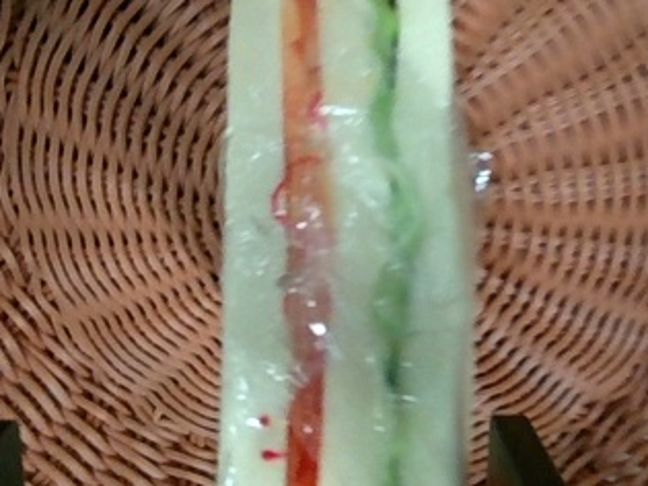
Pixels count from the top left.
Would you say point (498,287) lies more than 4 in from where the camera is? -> Yes
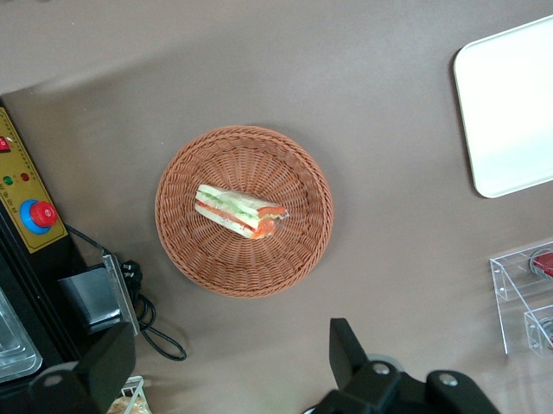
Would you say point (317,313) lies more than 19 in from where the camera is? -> Yes
